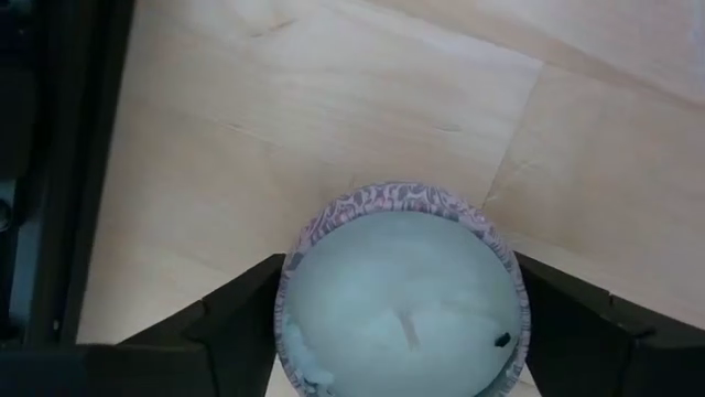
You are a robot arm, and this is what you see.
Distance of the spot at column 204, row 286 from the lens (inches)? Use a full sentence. The spot at column 204, row 286 is at a depth of 5.3 inches.
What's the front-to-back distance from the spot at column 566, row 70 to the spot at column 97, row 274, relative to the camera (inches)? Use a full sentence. Measured from the camera, the spot at column 97, row 274 sits behind the spot at column 566, row 70 by 1.5 inches.
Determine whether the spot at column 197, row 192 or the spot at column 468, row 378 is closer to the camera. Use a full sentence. Measured from the camera, the closer of the spot at column 197, row 192 and the spot at column 468, row 378 is the spot at column 468, row 378.
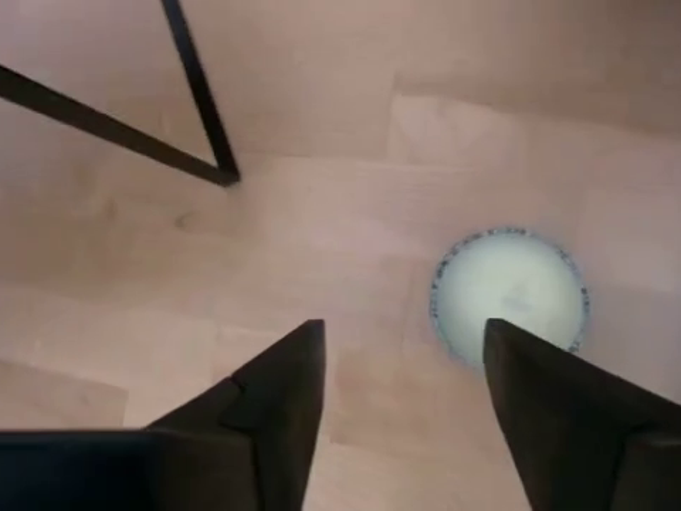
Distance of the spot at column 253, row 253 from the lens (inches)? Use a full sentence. The spot at column 253, row 253 is at a depth of 10.2 inches.
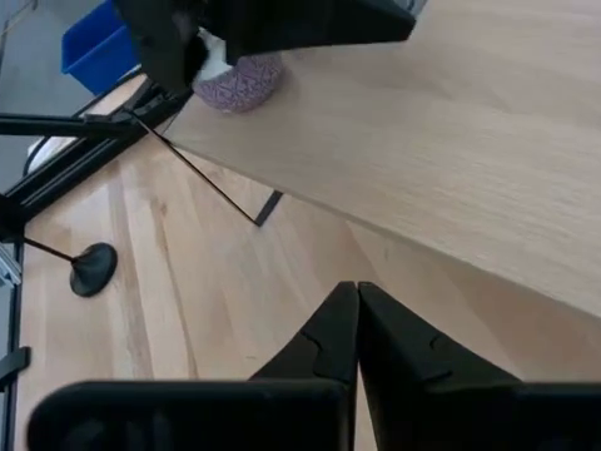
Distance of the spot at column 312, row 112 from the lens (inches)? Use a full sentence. The spot at column 312, row 112 is at a depth of 9.7 inches.
